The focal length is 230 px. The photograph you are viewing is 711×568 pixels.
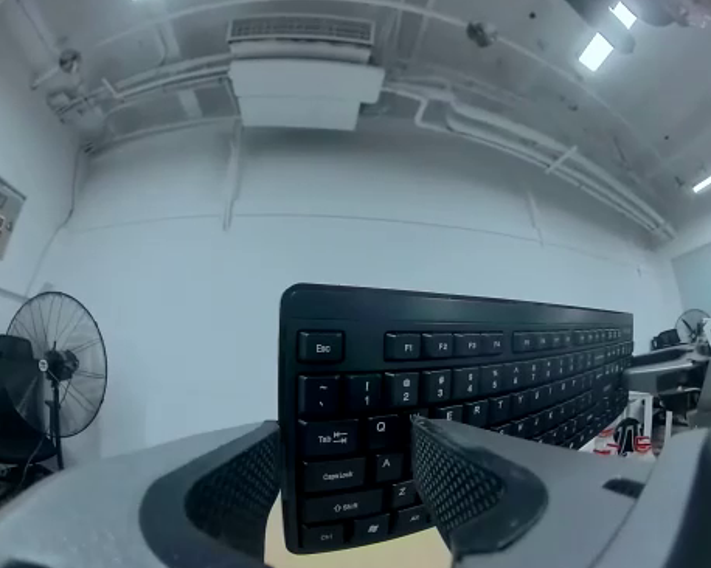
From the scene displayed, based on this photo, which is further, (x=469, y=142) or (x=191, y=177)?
(x=469, y=142)

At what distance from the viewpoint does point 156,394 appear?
99.2 centimetres

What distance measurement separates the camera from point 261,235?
1422 millimetres

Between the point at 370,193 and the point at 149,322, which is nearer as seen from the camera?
the point at 149,322

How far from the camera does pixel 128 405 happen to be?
3.038 feet

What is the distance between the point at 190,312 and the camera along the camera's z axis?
1187 mm

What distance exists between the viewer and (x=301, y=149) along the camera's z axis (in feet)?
5.646

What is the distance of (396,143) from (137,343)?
8.072 feet

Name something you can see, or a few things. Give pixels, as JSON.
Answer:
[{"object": "keyboard", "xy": [460, 384]}]

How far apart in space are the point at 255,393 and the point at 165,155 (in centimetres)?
199.4

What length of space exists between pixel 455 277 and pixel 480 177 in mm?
1117

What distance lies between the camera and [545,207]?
6.711ft

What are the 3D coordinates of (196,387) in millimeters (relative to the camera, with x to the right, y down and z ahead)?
(-884, 565, 1061)

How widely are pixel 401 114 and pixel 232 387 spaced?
248.0 cm

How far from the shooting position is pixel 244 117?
140.6 centimetres

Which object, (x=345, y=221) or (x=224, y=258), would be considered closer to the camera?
(x=224, y=258)

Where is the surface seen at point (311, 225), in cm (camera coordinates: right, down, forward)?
(-28.5, -38.3, 149.9)

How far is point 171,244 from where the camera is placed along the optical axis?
1.296 m
